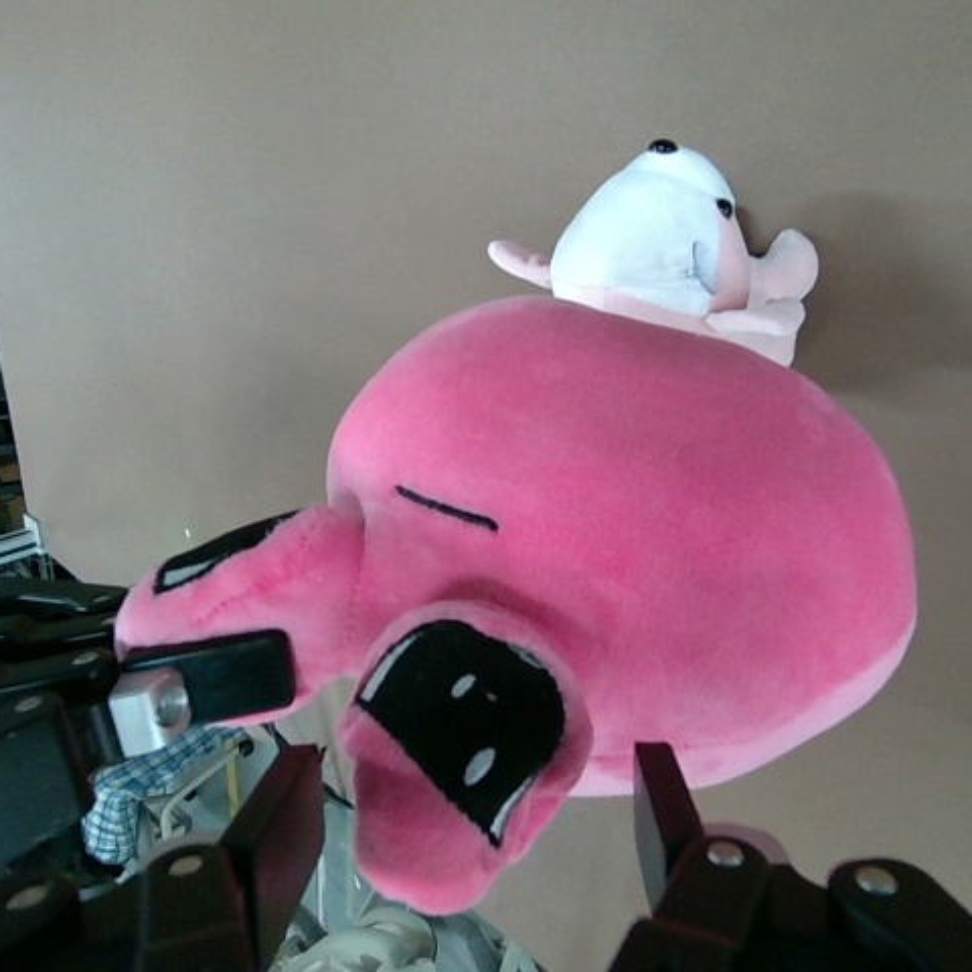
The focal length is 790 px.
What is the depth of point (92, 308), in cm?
109.2
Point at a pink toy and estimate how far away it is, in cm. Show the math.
Location: (600, 535)
Endpoints: (357, 771), (801, 377)
Size in the image = √((801 − 357)² + (771 − 377)²) = 594 px
Real size ≈ 13.0 cm
Depth = focal length × real size ÷ size in the image = 790 × 13.0 ÷ 594 = 17.3 cm
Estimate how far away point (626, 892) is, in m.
0.74
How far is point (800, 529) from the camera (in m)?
0.17
